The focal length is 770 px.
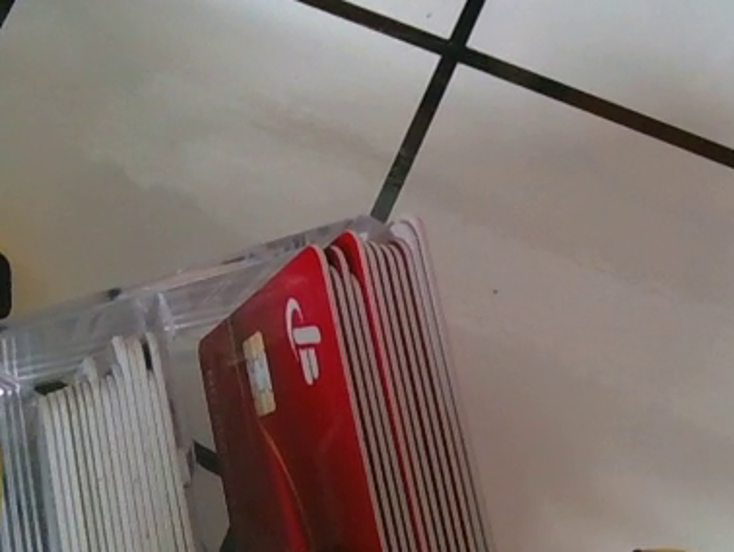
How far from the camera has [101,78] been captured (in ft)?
0.590

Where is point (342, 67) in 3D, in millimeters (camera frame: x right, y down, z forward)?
(-5, -45, 171)

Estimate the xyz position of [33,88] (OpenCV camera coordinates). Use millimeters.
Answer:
(-74, -42, 182)

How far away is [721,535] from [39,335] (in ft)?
0.410

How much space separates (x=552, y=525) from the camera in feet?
0.481

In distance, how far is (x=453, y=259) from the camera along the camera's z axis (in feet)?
0.523

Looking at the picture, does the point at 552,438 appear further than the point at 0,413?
Yes

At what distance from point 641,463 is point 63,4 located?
0.162 metres

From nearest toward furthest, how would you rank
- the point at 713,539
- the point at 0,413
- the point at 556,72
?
the point at 0,413
the point at 713,539
the point at 556,72

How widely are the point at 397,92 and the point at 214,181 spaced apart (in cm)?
4.4

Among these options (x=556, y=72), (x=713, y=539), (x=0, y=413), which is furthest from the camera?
(x=556, y=72)

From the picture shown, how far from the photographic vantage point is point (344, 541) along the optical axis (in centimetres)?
8.2

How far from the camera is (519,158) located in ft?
0.529

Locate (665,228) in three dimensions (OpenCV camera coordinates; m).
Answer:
(0.062, -0.010, 0.153)

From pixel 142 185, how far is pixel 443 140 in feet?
0.216

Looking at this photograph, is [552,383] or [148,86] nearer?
[552,383]

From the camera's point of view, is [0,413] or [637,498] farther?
[637,498]

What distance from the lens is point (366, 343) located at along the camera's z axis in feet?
0.265

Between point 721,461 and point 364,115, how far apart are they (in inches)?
4.06

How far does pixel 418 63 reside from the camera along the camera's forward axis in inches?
6.64

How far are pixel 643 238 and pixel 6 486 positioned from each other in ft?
0.395

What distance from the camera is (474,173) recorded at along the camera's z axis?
162 mm

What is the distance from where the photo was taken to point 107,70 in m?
0.180
